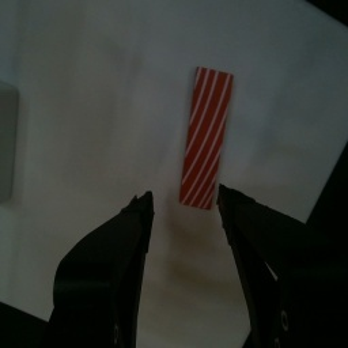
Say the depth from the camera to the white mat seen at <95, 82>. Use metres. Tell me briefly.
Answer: Roughly 0.154 m from the viewpoint.
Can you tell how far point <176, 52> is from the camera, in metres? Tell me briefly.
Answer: Roughly 0.146 m from the viewpoint.
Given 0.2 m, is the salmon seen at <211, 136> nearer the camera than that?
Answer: Yep
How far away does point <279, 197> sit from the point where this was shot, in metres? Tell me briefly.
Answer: I'd estimate 0.162 m.
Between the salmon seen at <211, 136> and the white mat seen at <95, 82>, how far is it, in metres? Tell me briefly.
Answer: Around 0.088 m, point to point.
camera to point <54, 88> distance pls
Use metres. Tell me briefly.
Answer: It's 0.157 m away.
